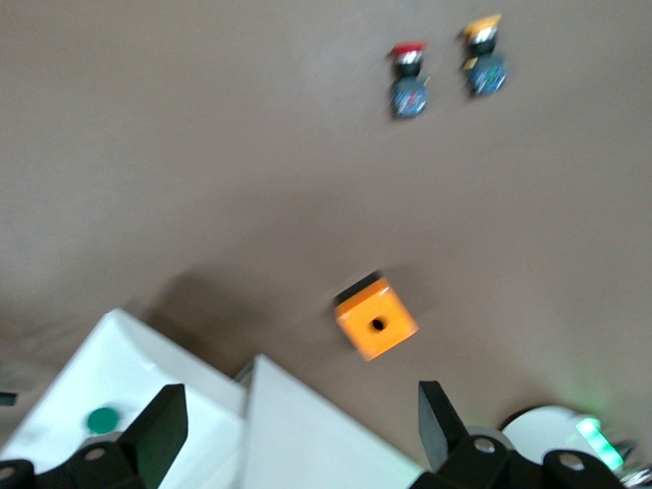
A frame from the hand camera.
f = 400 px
### How much is the distance from the button at (102, 419) to the surface at (327, 241)?
A) 24.6 cm
B) 35.2 cm
B

### Tell me how far into the scene the cabinet at (306, 428) sits, measured from the camera.
A) 49.3 cm
B) 24.2 cm
A

### Determine whether the button at (102, 419) is positioned at a distance of less than 30 cm from the camera.
A) Yes
B) No
B

### Give me the direct distance from the cabinet at (306, 428) to the surface at (611, 109).
A) 37.7 cm
B) 84.0 cm
C) 25.2 cm
D) 56.2 cm
D

### Is the camera more than 28 cm away from the surface at (159, 226)?
A) No
B) Yes
B

### How far into the scene is the surface at (504, 69), counting from the camera?
A) 17.6 cm
B) 28.2 cm
C) 45.2 cm
C

